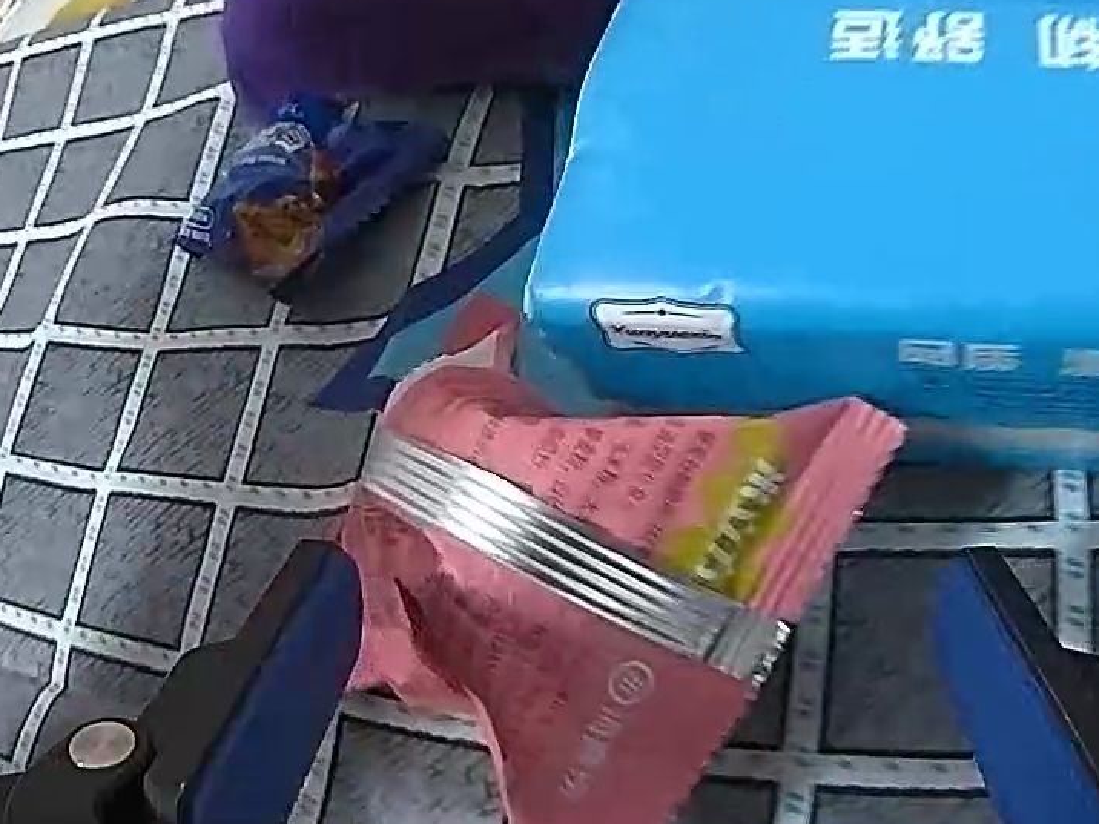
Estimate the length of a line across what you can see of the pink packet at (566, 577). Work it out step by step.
Actual span ≈ 5.9 cm
Edges: (373, 459), (753, 691)
Apparent span = sqrt((753 - 373)^2 + (691 - 459)^2) = 445 px
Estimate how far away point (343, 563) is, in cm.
10.2
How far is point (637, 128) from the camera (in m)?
0.130
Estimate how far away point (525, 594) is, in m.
0.114
